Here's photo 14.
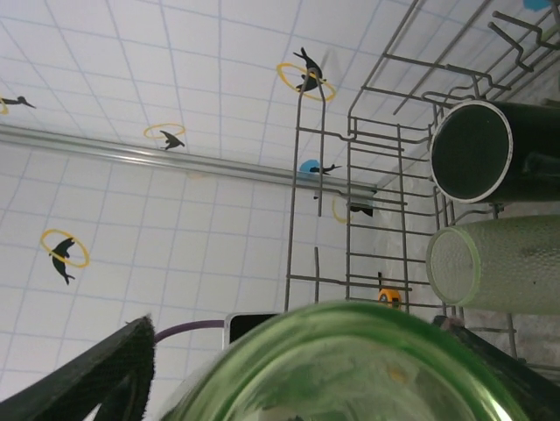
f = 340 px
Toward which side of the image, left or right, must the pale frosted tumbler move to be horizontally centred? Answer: Left.
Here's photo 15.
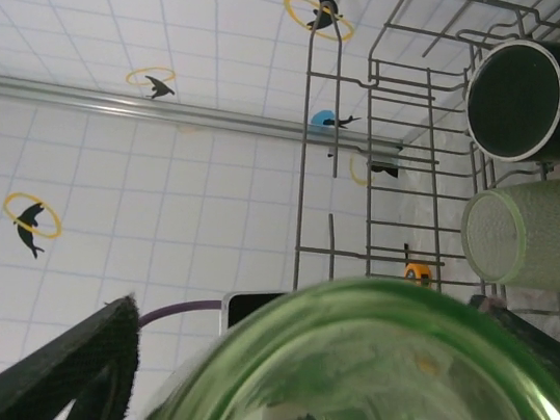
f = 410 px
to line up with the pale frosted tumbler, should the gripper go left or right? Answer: Right.
